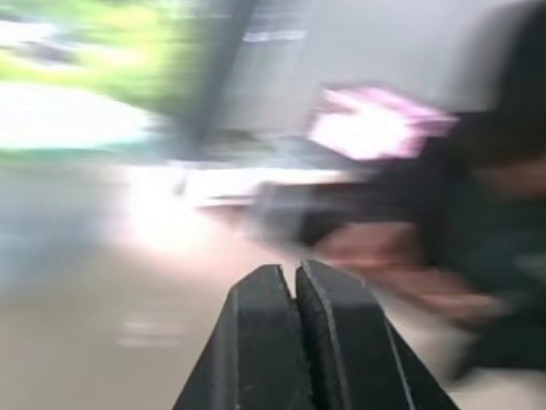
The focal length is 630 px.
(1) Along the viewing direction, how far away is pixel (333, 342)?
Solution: about 7.1 cm
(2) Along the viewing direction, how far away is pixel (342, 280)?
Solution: about 8.8 cm
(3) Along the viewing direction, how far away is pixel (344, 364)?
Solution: about 6.8 cm
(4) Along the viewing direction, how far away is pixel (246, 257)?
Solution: about 75.7 cm
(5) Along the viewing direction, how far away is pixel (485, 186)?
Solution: about 98.9 cm
